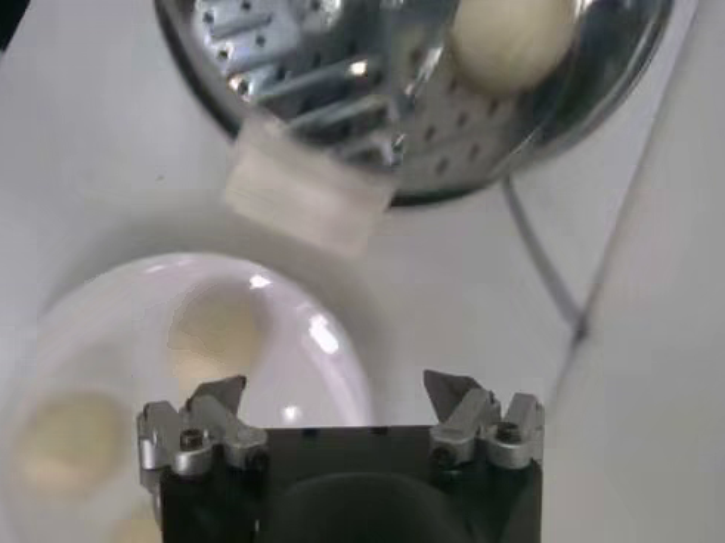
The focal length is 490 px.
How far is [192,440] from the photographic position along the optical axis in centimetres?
14.1

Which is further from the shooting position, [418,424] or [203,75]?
[418,424]

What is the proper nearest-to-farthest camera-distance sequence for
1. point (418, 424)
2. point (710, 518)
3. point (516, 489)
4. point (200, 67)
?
1. point (516, 489)
2. point (200, 67)
3. point (418, 424)
4. point (710, 518)

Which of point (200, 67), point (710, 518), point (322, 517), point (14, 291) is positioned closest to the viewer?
point (322, 517)

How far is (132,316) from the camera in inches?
15.80

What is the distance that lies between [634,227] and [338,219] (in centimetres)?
38.6

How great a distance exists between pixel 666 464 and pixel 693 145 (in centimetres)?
33.1

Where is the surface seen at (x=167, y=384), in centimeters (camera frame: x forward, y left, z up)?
(40.8, 16.8, -9.7)

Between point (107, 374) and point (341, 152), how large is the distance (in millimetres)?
272

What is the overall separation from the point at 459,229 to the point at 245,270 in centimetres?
20.8

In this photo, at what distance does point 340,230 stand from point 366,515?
6.87 inches

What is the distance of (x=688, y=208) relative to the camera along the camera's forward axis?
0.534m

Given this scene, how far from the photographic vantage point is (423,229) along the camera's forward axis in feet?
1.551

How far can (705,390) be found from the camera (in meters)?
0.527

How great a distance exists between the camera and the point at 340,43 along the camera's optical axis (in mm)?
315

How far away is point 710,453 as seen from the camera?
1.720ft

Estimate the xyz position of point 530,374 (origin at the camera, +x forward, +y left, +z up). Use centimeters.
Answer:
(48.9, -16.3, -10.0)

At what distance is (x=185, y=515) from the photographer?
0.392 ft

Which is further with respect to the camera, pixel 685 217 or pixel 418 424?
pixel 685 217

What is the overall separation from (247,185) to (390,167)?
0.106m

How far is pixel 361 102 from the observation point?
319mm

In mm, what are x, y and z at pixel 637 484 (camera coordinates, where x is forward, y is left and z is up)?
(506, -274, -214)

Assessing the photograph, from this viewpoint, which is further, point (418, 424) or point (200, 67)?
point (418, 424)
